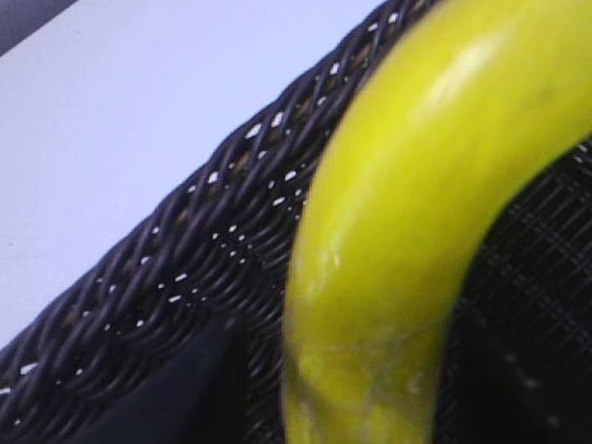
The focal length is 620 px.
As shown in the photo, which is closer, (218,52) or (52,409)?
(52,409)

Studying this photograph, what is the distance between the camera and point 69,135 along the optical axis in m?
0.302

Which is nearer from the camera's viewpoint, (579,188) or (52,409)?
(52,409)

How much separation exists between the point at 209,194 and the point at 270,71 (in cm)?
11.8

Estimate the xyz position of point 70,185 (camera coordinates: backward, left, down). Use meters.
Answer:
(-0.294, 0.103, -0.017)

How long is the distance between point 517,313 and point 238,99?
152 millimetres

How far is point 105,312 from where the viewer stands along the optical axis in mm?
179

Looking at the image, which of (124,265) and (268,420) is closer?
(124,265)

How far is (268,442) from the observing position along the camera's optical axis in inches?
9.18

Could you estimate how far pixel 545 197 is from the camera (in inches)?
9.11

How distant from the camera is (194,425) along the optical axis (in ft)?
0.363

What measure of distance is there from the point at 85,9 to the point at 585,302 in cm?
26.9

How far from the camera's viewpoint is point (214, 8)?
30.2 cm

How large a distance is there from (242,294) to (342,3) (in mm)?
147

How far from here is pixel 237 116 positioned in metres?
0.282

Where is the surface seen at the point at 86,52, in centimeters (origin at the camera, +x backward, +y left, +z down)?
(-31.2, 10.2, -8.3)

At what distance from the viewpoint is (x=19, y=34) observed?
336 mm
